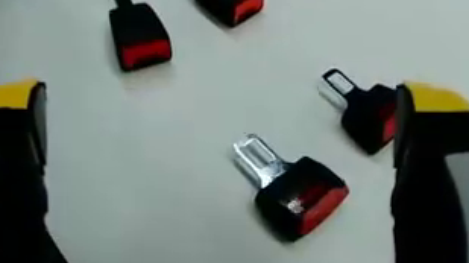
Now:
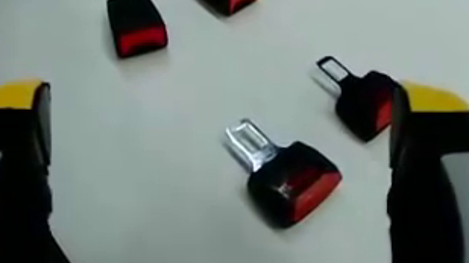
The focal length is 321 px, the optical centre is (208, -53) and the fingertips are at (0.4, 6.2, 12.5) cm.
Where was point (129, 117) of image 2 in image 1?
[134, 131]
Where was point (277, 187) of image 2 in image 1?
[286, 203]
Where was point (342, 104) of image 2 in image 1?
[348, 117]
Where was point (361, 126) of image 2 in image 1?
[368, 140]
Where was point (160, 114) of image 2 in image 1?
[165, 128]
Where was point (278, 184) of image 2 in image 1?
[287, 200]
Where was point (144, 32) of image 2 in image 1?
[148, 45]
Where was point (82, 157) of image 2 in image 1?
[85, 168]
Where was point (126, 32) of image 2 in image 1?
[130, 45]
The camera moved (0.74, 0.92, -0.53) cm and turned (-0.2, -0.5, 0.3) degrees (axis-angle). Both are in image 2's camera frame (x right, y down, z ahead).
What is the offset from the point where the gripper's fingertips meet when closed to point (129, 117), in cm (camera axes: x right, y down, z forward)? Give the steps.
In image 1: (134, 131)
Lens distortion: too large to triangulate
Estimated depth ≈ 22.2 cm
Right of the camera ≈ -6.2 cm
Down from the camera ≈ 13.3 cm
From the fingertips = (right, down, depth) − fingertips = (-6.2, 13.3, 22.2) − (0.4, 6.2, 12.5) = (-6.6, 7.1, 9.7) cm
Would the fingertips close on that exact spot? no
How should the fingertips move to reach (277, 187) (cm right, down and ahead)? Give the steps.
In image 1: (286, 203)
Lens distortion: too large to triangulate
Estimated depth ≈ 15.0 cm
Right of the camera ≈ 4.2 cm
Down from the camera ≈ 14.4 cm
From the fingertips = (right, down, depth) − fingertips = (4.2, 14.4, 15.0) − (0.4, 6.2, 12.5) = (3.8, 8.2, 2.5) cm
Would the fingertips close on that exact spot? no
